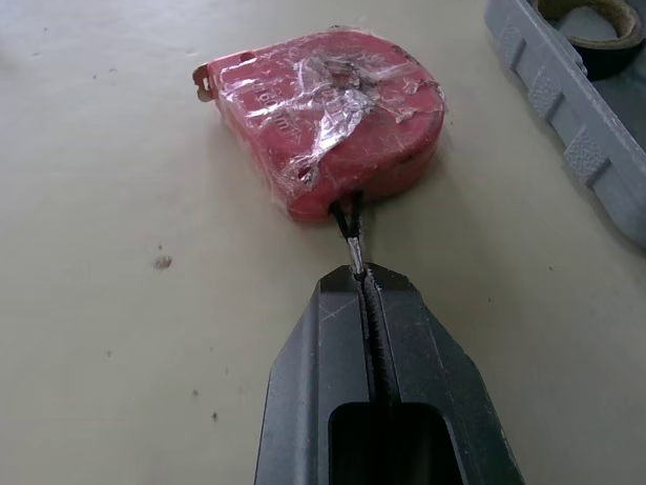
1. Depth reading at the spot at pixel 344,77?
Around 11.7 centimeters.
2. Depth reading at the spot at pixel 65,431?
Around 8.0 centimeters.
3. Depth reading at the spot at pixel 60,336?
Around 8.9 centimeters.
